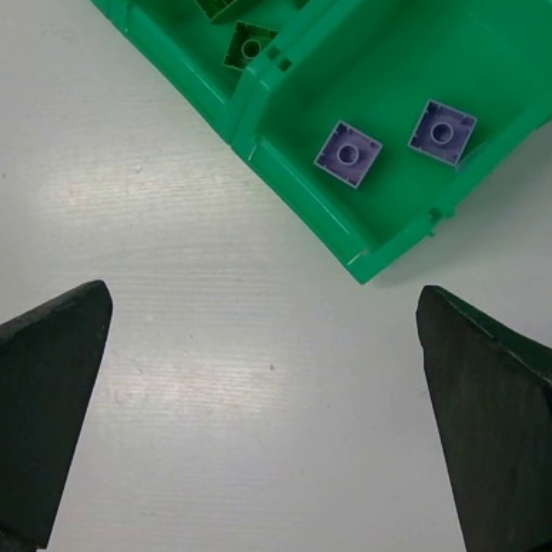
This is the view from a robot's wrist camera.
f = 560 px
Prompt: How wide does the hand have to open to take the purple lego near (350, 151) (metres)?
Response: 0.030 metres

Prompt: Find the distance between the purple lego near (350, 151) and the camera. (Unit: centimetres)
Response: 35.2 centimetres

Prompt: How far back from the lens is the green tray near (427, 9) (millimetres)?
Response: 351 millimetres

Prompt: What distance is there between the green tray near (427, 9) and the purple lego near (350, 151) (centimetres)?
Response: 10.2 centimetres

